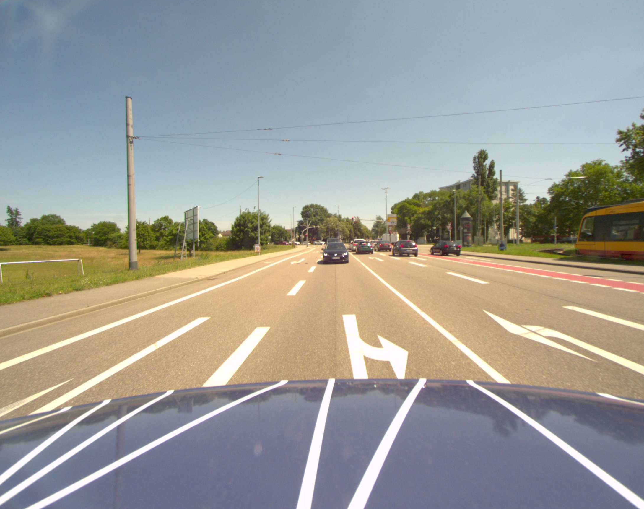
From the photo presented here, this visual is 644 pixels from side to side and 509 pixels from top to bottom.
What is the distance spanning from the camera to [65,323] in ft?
21.0

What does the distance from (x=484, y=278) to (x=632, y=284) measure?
4.54 meters

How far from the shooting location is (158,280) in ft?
41.4

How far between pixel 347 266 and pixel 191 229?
25479 millimetres

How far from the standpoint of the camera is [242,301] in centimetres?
810

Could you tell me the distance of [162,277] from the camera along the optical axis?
1357 centimetres

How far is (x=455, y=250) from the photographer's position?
2304 cm

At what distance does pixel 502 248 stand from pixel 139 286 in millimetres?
29357

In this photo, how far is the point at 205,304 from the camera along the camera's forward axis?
312 inches

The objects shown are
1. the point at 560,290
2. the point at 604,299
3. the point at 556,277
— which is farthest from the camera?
the point at 556,277

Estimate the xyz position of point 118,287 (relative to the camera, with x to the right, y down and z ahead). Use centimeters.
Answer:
(-798, 127, 1097)

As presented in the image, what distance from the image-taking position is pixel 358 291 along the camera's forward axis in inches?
346

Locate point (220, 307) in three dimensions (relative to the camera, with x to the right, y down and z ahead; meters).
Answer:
(-2.74, 1.42, 7.51)

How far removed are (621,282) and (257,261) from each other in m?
20.4

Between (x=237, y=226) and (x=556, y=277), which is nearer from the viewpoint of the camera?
(x=556, y=277)

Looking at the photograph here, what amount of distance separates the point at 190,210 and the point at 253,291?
32.2m

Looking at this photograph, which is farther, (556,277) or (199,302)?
(556,277)

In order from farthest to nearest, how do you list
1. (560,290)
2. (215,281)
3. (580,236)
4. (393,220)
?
(393,220), (580,236), (215,281), (560,290)

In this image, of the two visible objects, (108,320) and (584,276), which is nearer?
(108,320)

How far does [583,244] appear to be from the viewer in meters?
16.7

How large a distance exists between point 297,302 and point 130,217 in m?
11.9

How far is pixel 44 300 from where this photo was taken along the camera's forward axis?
8.36 meters

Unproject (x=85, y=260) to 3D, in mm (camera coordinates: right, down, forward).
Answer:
(-45351, 1080, 53787)
